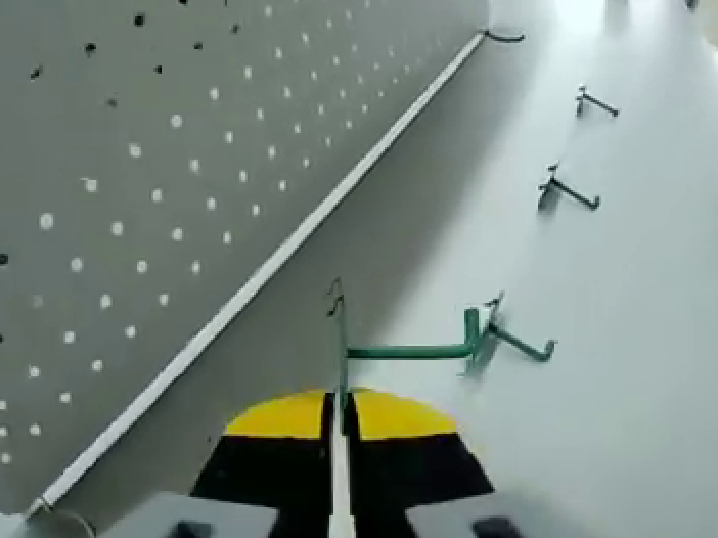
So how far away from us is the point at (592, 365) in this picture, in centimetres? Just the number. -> 21
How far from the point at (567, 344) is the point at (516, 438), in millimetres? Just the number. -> 61
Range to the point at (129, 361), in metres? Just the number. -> 0.21
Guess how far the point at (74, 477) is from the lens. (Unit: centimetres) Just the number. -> 19
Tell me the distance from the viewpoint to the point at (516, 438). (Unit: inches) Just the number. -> 8
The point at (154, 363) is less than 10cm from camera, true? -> No
